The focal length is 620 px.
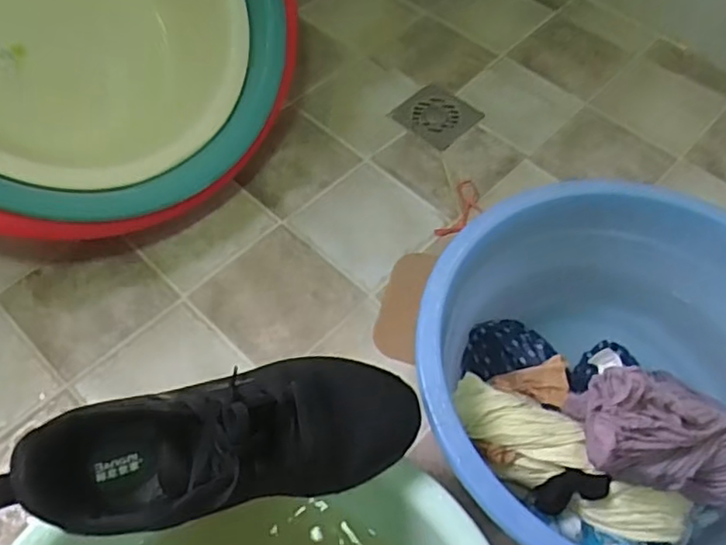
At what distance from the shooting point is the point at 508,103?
0.909m

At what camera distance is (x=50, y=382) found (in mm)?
658

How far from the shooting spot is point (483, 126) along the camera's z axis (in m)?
0.885

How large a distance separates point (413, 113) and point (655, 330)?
448 millimetres

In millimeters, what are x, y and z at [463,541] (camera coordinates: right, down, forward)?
(74, 198, 459)

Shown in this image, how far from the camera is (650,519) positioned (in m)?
0.498

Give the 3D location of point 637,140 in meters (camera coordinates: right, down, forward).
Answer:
(0.380, -0.183, 0.865)

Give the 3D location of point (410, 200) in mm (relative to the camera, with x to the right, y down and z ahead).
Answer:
(61, -92, 798)

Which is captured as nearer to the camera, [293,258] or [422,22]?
[293,258]

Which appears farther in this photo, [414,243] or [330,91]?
[330,91]

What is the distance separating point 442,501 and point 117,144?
651 millimetres

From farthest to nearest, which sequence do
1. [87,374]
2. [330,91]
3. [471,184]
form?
[330,91] → [471,184] → [87,374]

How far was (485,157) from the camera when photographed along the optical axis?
2.776 ft

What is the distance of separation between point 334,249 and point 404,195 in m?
0.122

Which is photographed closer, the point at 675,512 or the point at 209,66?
the point at 675,512

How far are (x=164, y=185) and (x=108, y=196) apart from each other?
6.3 cm

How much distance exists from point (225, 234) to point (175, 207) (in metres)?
0.069

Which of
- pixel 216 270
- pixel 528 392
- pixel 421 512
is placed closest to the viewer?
pixel 421 512

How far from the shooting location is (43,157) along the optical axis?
2.667 feet

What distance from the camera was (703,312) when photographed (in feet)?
2.016

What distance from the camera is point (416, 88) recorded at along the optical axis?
92.2cm

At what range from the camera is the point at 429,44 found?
3.186 feet

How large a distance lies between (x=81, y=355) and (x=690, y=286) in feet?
2.091
